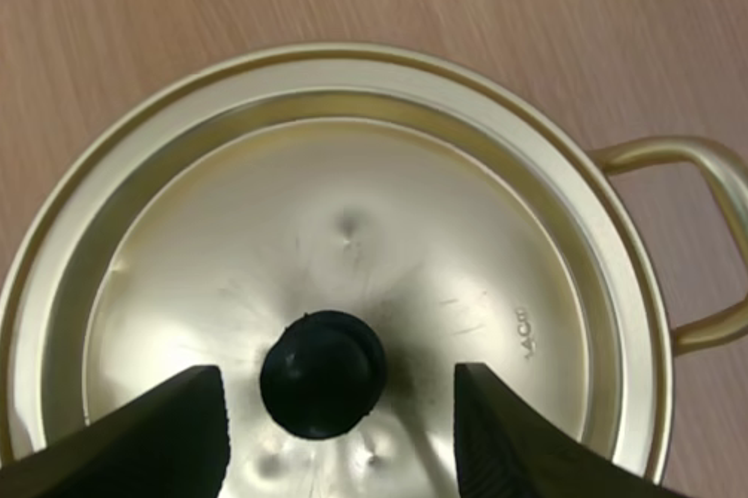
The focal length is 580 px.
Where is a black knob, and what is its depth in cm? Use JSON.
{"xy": [323, 373], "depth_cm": 11.8}
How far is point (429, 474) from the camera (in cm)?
14.3
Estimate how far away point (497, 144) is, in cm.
15.2
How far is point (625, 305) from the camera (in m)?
0.147
